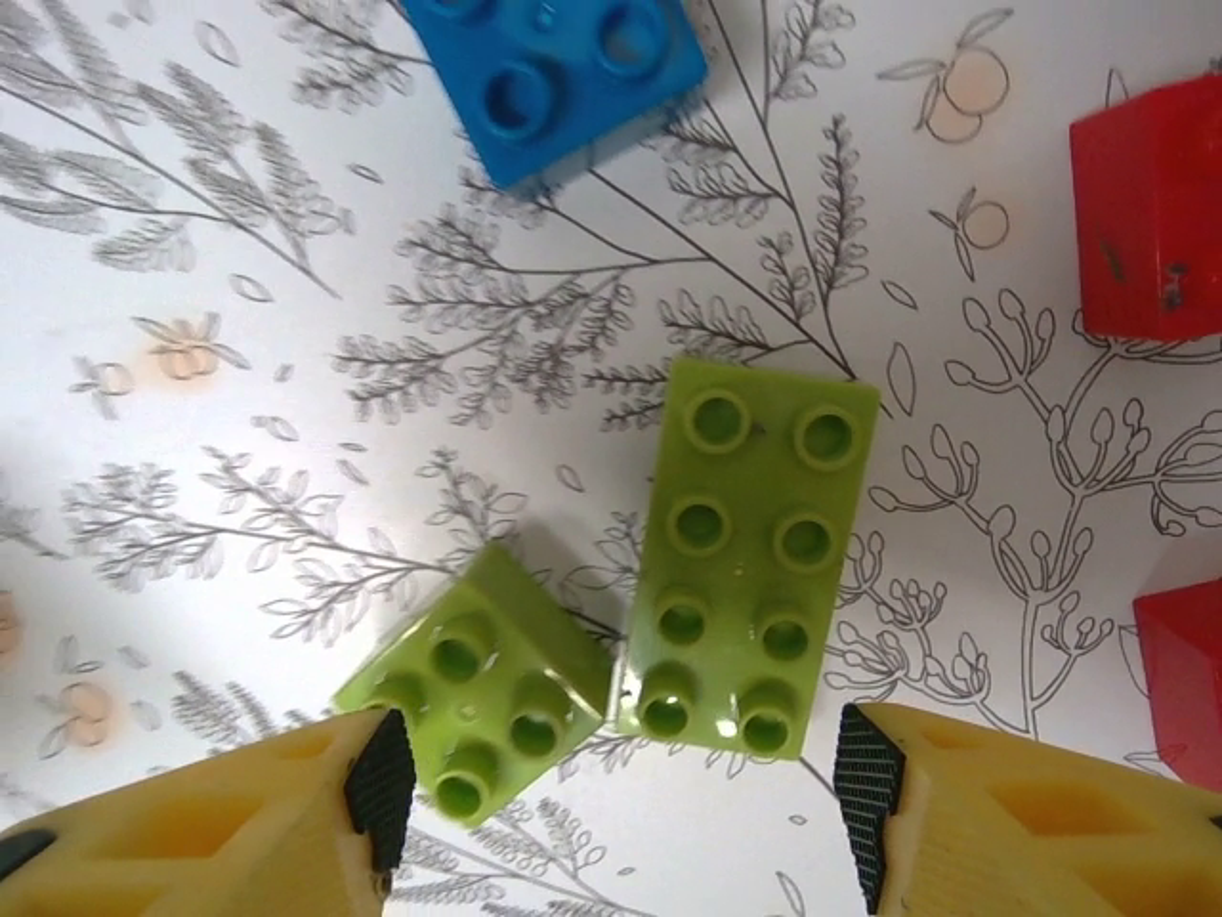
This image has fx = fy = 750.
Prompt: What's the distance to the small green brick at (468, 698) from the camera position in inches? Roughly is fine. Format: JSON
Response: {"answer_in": 4}

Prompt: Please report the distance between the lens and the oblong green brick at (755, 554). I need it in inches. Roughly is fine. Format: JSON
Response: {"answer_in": 5}

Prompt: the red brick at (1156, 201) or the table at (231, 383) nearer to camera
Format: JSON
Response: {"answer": "red brick"}

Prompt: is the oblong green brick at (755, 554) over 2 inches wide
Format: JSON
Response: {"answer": false}

